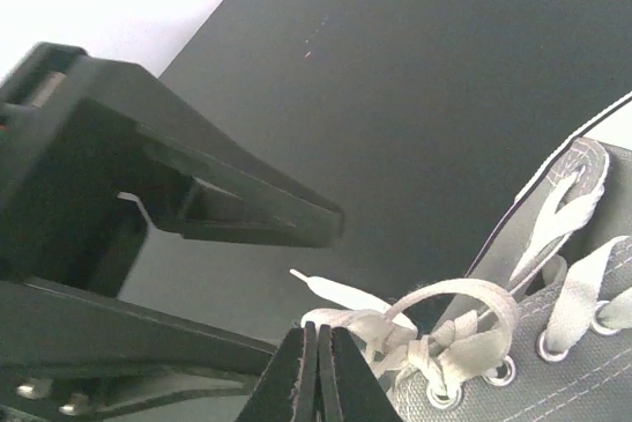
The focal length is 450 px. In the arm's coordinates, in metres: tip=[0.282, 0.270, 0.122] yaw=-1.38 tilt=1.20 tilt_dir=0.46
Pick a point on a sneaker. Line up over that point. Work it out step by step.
Sneaker: pixel (547, 365)
Where the gripper would land: (421, 401)
Gap right in the picture ≈ 0.034 m
Gap up in the picture ≈ 0.007 m
Picture right, in the arm's axes = (cos(yaw), sin(yaw)) = (cos(-1.38), sin(-1.38)) = (0.190, -0.982)
Picture up, in the arm's axes = (-sin(yaw), cos(yaw)) = (0.982, 0.190)
Move = gap right × picture right + gap up × picture up = 0.034 × (0.190, -0.982) + 0.007 × (0.982, 0.190) = (0.013, -0.032) m
Target = tip + move = (0.282, 0.270) + (0.013, -0.032) = (0.295, 0.238) m
Distance to move = √(0.013² + (-0.032)²) = 0.035 m
Already lined up (within 0.02 m)? 0.035 ≥ 0.02, so no
